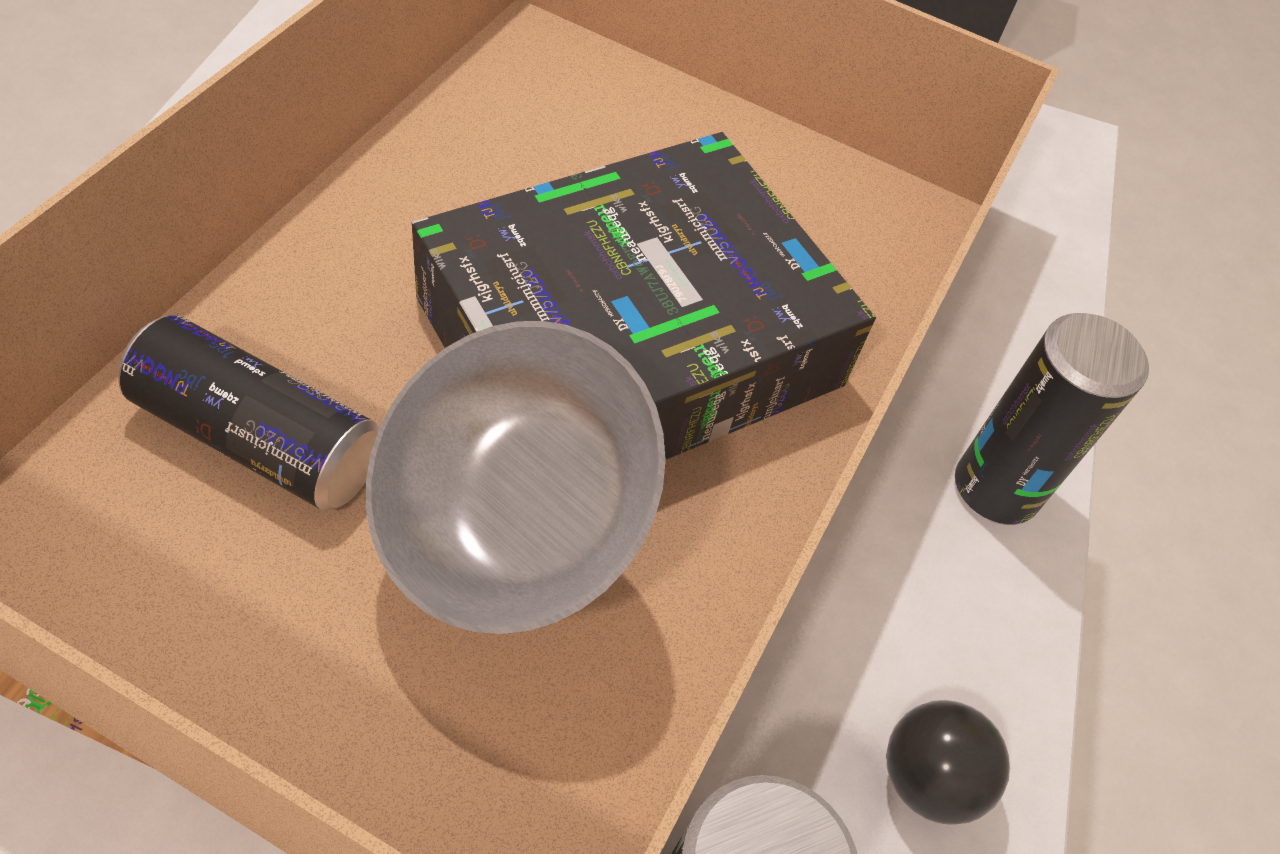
How far off is the can @ x=248, y=410 from the bowl @ x=515, y=477? Tell me briefly.
Roughly 5.6 inches.

Say how far pixel x=393, y=587 is from the ball @ x=948, y=762. Tell me briefly.
~11.2 inches

How far is the box @ x=657, y=283 from me, looking through this camera? Tell me briefly.
Depth: 24.4 inches.

Estimate the distance that separates the box @ x=657, y=283 and pixel x=30, y=520. Tell me briefly.
I'd say 13.8 inches.

The ball @ x=948, y=762 or pixel x=982, y=643, which one's closer? Tell me briefly.
I'd say the ball @ x=948, y=762.

Work out how far the bowl @ x=515, y=477 is from the camera's viewpoint. Tell me briefly.
Close to 21.4 inches.

What's the length of the vector from pixel x=382, y=174 to pixel x=982, y=643? Tell me briefly.
The distance is about 18.8 inches.

